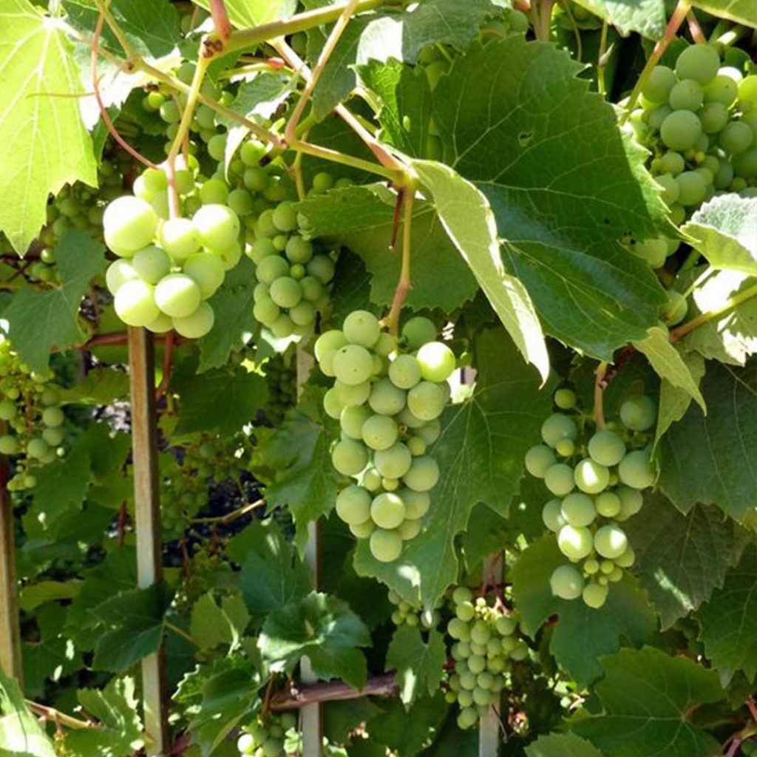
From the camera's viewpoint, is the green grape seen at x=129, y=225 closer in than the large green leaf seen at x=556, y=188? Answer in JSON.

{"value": true}

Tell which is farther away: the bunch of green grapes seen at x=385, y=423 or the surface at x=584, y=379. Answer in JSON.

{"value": "surface at x=584, y=379"}

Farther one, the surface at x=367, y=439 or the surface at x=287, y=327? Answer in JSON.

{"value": "surface at x=287, y=327"}

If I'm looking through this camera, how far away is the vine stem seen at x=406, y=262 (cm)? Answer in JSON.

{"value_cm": 60.8}

